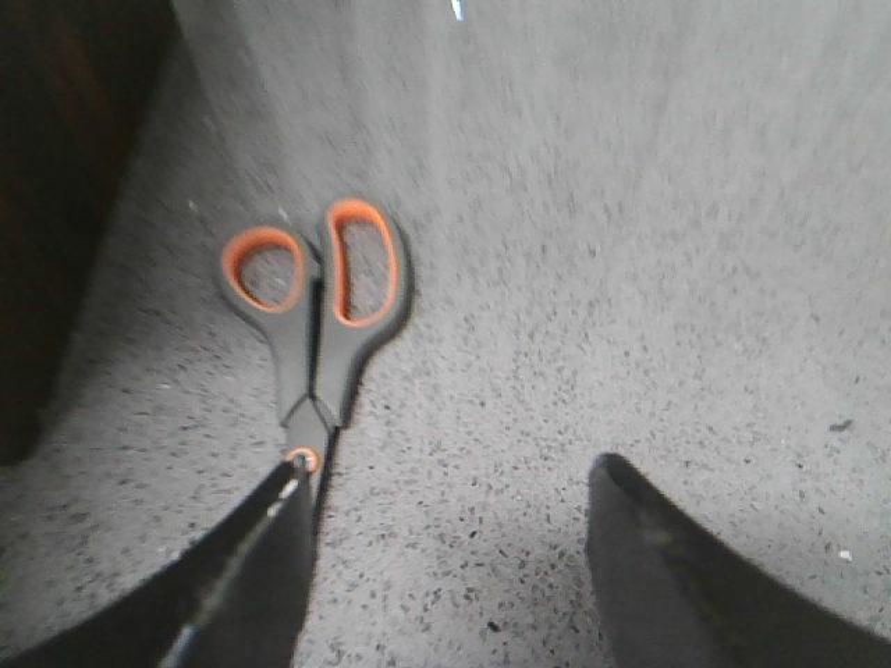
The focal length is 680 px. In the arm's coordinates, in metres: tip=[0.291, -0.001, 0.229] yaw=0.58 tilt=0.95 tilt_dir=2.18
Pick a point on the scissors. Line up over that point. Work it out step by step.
Scissors: at (323, 347)
Spot straight below the gripper: (471, 629)
Offset right in the picture ≈ -0.051 m
Offset up in the picture ≈ 0.096 m
Picture right, in the arm's axes = (cos(yaw), sin(yaw)) = (cos(0.58), sin(0.58)) = (0.836, 0.548)
Picture up, in the arm's axes = (-sin(yaw), cos(yaw)) = (-0.548, 0.836)
Move = offset right * picture right + offset up * picture up = -0.051 * (0.836, 0.548) + 0.096 * (-0.548, 0.836) = (-0.095, 0.052) m
Goal = tip + move = (0.291, -0.001) + (-0.095, 0.052) = (0.196, 0.051) m
Distance to move = sqrt((-0.095)^2 + 0.052^2) = 0.108 m
Lined up to begin with (within 0.02 m)? 0.108 >= 0.02, so no
